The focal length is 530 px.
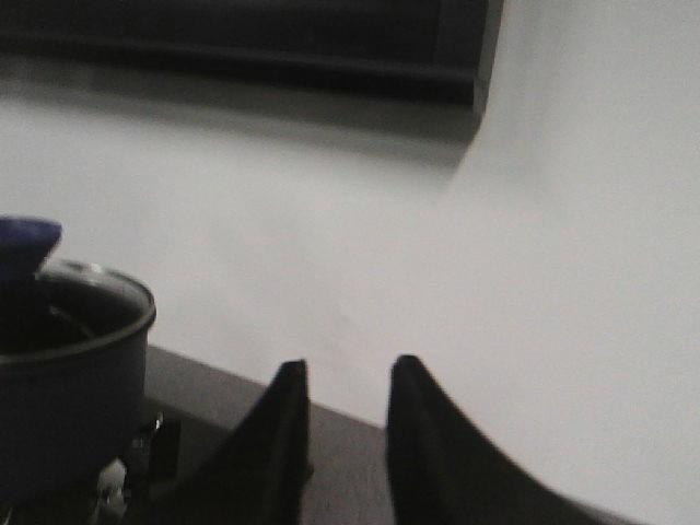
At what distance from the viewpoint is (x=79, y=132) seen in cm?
66.3

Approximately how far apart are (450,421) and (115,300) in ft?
1.16

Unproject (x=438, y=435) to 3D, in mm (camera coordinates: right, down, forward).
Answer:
(12, 28, 80)

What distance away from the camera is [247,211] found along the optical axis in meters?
0.59

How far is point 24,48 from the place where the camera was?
1.976 feet

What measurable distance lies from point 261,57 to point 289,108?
6.8 centimetres

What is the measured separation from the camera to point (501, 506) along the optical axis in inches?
2.46

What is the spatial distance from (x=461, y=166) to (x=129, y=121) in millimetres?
394

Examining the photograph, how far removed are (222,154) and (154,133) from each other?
9.5 centimetres

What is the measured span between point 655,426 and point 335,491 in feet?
0.91

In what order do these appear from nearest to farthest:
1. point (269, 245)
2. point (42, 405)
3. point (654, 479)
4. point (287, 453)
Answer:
point (287, 453) < point (42, 405) < point (654, 479) < point (269, 245)

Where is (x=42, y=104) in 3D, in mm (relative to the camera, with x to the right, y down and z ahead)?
(-393, -185, 680)

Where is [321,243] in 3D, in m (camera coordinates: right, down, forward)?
(-0.035, -0.008, 0.557)

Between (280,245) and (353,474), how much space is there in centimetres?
24.0

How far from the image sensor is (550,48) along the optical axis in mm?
452

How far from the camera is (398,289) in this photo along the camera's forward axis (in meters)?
0.53

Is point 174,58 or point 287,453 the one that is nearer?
point 287,453

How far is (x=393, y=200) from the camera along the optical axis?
0.52 meters

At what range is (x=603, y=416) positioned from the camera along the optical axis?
1.558 ft

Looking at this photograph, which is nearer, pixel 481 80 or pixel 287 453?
pixel 287 453

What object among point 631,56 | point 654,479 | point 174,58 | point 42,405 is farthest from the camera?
point 174,58

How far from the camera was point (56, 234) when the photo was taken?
1.124ft

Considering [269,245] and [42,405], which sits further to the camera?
[269,245]
